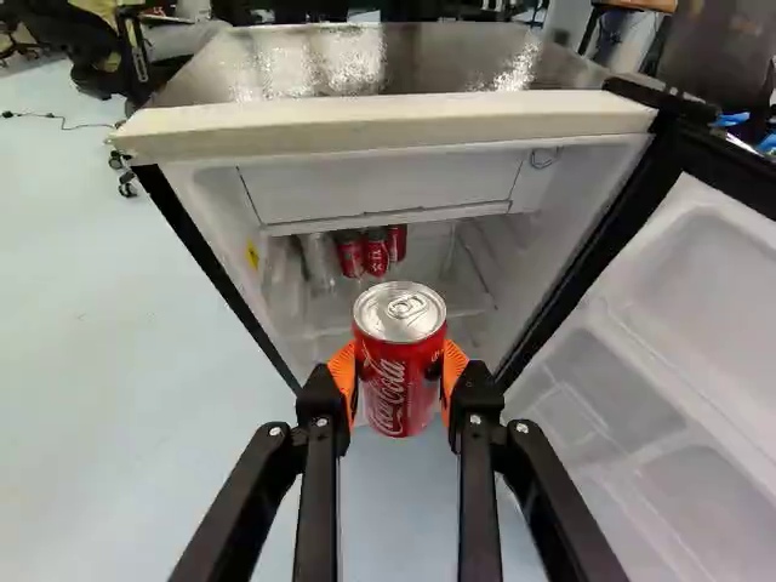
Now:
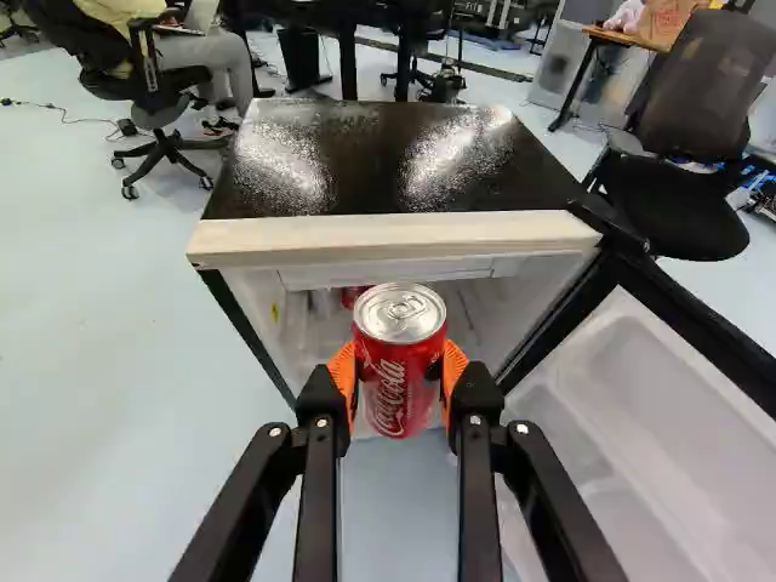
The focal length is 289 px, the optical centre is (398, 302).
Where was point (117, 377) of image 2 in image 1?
[114, 371]
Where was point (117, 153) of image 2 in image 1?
[114, 153]
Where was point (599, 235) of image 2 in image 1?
[653, 112]
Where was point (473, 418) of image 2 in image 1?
on the gripper
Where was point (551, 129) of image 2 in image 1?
hidden
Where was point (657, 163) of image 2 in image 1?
hidden
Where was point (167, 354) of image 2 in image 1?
[166, 346]
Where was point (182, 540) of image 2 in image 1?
[183, 538]
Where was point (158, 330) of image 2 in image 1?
[156, 322]
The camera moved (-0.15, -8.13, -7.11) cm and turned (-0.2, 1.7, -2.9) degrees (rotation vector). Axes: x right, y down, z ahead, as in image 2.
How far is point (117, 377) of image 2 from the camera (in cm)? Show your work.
Same point in image 1: (114, 371)
Lens distortion: small
Without the rotation = (114, 371) rotated by (0.2, -1.7, 2.9) degrees = (94, 357)
Parallax in x = 94 - 117 = -23 px
Pixels from centre = 94 - 398 = -304 px
Depth = (focal length * move right - pixels from centre * move ahead) / parallax = (289 * (-0.15) - (-304) * (-7.11)) / (-23) = (-43.35 - 2161.44) / (-23) = -2204.79 / (-23) = 95.9 cm
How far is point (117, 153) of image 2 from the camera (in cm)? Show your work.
Same point in image 1: (114, 153)
Lens distortion: too large to triangulate
Estimated depth ~ 163.2 cm
